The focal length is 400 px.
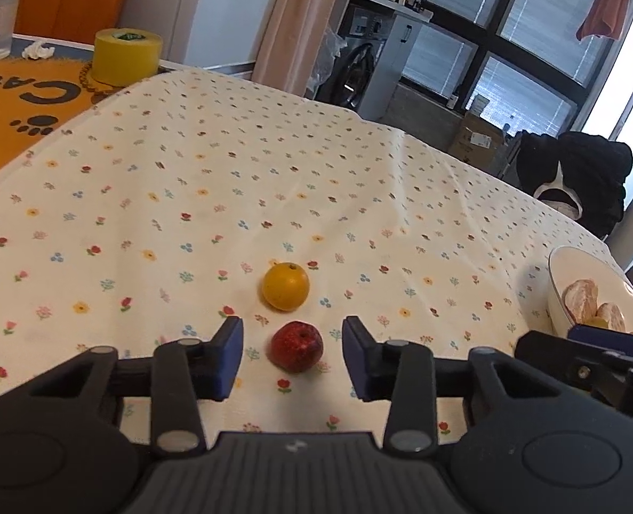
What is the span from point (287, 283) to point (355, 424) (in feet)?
0.259

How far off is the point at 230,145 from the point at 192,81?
148 millimetres

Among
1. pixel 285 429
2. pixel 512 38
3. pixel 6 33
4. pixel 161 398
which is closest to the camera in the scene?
pixel 161 398

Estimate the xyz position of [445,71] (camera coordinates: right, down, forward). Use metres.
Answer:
(0.935, -1.299, 2.497)

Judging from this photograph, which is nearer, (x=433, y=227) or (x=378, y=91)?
(x=433, y=227)

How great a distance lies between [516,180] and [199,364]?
51.33 inches

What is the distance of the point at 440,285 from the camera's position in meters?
0.281

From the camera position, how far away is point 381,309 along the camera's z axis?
24.0 centimetres

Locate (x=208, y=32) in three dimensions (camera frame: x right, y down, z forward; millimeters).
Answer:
(-258, -543, 828)

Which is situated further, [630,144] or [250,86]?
[630,144]

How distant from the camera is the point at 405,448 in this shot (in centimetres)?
6.1

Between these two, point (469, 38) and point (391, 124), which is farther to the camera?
point (391, 124)

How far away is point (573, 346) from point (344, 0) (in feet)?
5.129

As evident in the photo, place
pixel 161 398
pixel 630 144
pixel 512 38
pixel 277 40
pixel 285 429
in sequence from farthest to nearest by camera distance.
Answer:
1. pixel 512 38
2. pixel 630 144
3. pixel 277 40
4. pixel 285 429
5. pixel 161 398

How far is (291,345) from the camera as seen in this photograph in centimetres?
17.6

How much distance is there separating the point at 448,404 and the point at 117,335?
0.563ft

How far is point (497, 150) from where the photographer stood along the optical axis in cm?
223.2

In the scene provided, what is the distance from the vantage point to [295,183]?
0.314 meters

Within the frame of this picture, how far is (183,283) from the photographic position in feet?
0.655

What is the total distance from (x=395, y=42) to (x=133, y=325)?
231.3 centimetres

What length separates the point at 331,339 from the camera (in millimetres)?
208

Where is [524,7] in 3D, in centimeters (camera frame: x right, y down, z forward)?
(142.8, -163.1, 199.8)

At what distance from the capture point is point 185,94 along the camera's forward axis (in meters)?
0.373
